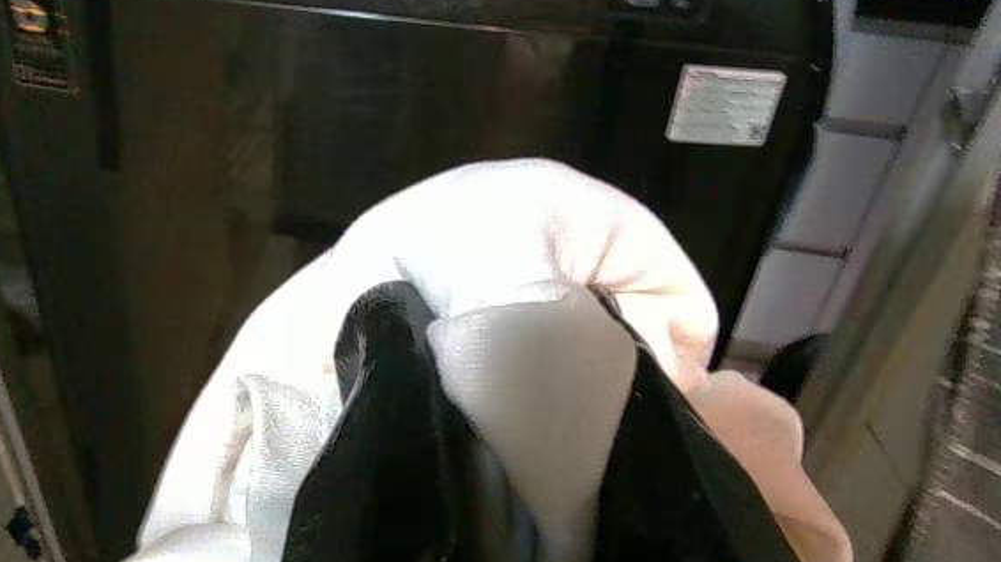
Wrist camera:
Measured against the small label, does the white cloth at (499, 244) sit left or right in the frame?

left

The small label stays put; to reach it, must the white cloth at (499, 244) move farther from the camera or closer to it?

farther

Answer up or down. In the frame, which way is the small label from the white cloth at (499, 244)?

up

From what you can see, is the small label too wide to fit between fingers opened to 0.9 inches? Answer yes or no.

yes

